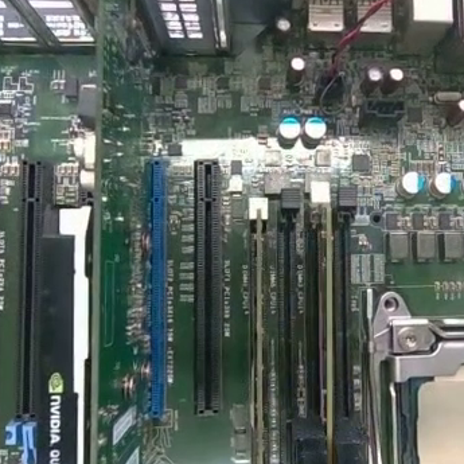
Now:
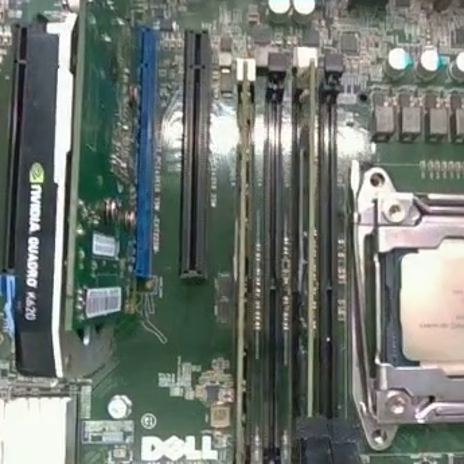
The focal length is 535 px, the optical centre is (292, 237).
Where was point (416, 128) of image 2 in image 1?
[430, 252]
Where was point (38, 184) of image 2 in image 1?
[57, 395]
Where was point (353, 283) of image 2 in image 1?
[368, 410]
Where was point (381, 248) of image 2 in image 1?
[397, 377]
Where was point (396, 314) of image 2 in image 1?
[412, 443]
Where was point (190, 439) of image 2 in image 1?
out of view
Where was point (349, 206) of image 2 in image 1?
[363, 332]
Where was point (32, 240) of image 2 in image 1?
[54, 452]
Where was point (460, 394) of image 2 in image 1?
out of view
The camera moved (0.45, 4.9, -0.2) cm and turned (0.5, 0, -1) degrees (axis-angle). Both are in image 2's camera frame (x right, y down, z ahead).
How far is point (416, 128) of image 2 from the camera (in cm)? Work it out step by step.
In image 1: (430, 252)
Lens distortion: small
Corrected for the turn = (430, 252) rotated by (-0.5, 0, 1) degrees = (430, 259)
Shift in y = 259 - 128 = 131 px
Pixels from centre = 259 - 237 = 22 px
Depth = (focal length · move down - pixels from centre · move ahead) / shift = (535 · 4.9 - 22 · (-0.2)) / 131 = (2621.5 - (-4.4)) / 131 = 2625.9 / 131 = 20.0 cm
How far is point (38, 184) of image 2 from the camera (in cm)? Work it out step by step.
In image 1: (57, 395)
Lens distortion: small
Corrected for the turn = (57, 395) rotated by (-0.5, 0, 1) degrees = (54, 396)
Shift in y = 396 - 184 = 212 px
Pixels from centre = 396 - 237 = 159 px
Depth = (focal length · move down - pixels from centre · move ahead) / shift = (535 · 4.9 - 159 · (-0.2)) / 212 = (2621.5 - (-31.8)) / 212 = 2653.3 / 212 = 12.5 cm
